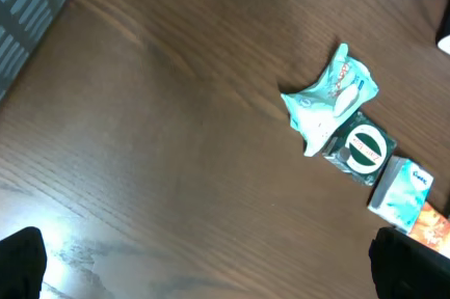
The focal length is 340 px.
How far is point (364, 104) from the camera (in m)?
0.413
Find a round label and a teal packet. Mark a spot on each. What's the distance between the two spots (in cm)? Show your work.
Round label: pixel (365, 141), depth: about 38.2 cm
Teal packet: pixel (323, 105), depth: about 36.3 cm
Gap in the image plane: about 6.7 cm
Depth gap = 38.2 - 36.3 = 1.9 cm
Straight-line distance = sqrt(gap in the image plane^2 + depth gap^2) = sqrt(6.7^2 + 1.9^2) = 7.0 cm
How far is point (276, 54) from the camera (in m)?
0.385
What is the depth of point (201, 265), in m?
0.365
